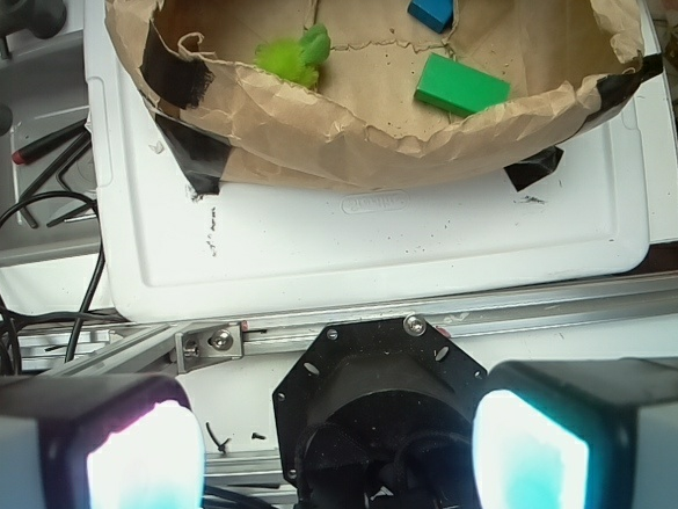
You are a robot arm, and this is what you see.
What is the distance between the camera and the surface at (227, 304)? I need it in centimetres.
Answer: 27.9 centimetres
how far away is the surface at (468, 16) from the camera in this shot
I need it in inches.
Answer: 10.6 inches
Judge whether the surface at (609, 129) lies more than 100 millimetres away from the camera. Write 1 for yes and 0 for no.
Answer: 1
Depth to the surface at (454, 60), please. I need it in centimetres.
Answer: 27.9 centimetres
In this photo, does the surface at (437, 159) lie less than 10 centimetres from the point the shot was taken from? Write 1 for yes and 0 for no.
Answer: 0
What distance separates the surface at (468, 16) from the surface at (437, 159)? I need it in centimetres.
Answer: 17.8 centimetres
